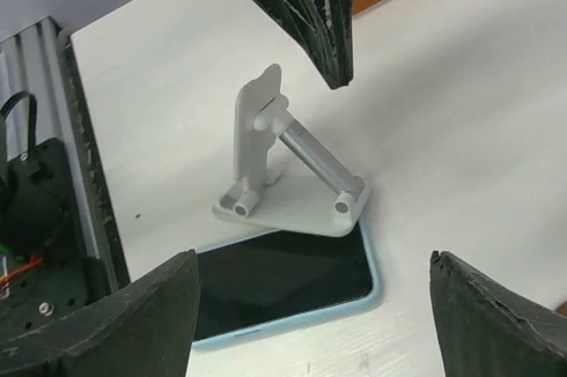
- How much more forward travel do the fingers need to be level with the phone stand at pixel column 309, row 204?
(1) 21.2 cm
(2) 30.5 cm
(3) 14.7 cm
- 3
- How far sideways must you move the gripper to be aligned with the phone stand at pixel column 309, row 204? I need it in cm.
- left 0.5 cm
